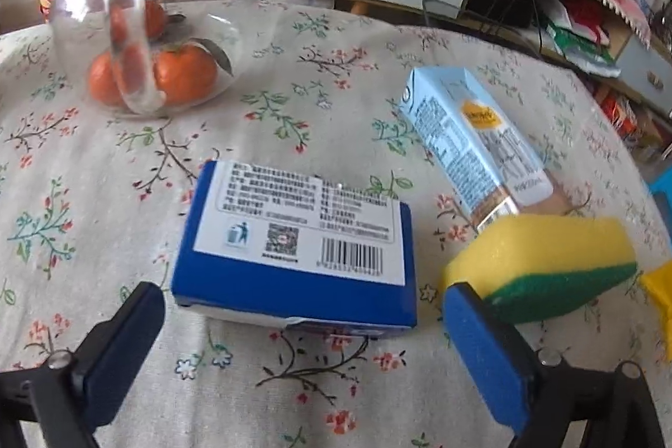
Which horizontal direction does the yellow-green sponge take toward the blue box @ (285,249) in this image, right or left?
Left
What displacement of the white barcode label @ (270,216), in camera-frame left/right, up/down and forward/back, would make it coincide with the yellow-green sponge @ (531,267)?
0.088 m right, 0.016 m down, 0.032 m back
